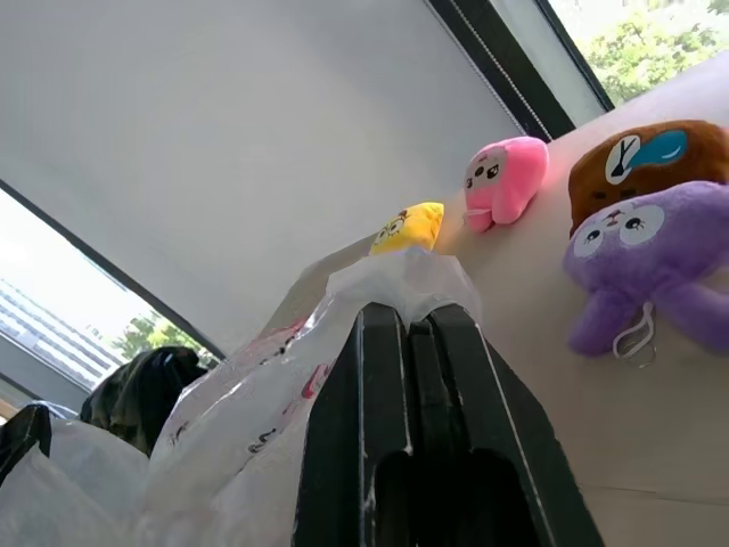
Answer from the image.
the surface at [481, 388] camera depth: 6.5cm
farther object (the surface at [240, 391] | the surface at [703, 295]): the surface at [703, 295]
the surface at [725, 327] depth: 21.1cm
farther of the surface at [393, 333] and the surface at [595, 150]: the surface at [595, 150]
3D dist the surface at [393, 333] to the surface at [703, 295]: 22.5cm
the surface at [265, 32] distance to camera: 80.4cm
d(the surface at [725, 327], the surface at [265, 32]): 82.4cm
